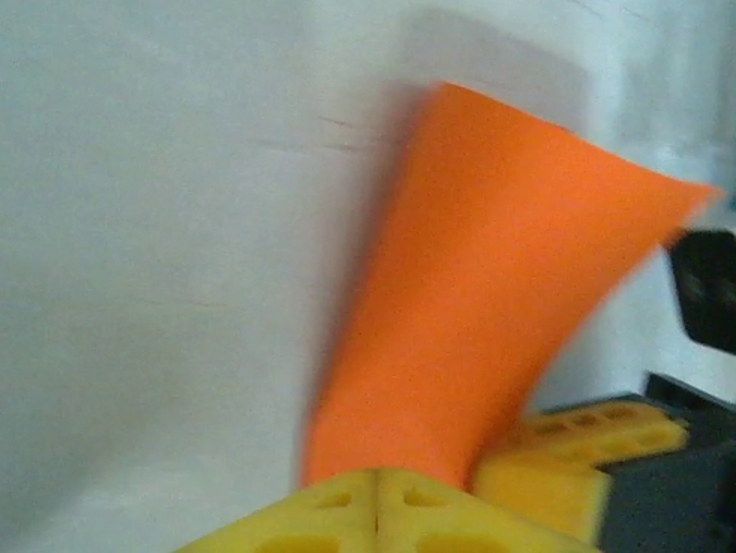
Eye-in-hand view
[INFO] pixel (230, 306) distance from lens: 103 millimeters
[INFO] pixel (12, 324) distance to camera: 78 millimeters
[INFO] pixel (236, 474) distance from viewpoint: 112 millimeters
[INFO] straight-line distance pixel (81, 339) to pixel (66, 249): 13 millimeters
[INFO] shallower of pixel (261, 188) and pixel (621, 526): pixel (261, 188)
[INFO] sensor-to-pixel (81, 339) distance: 85 millimeters
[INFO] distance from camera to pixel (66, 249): 81 millimeters
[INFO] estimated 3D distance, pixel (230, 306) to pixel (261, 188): 21 millimeters
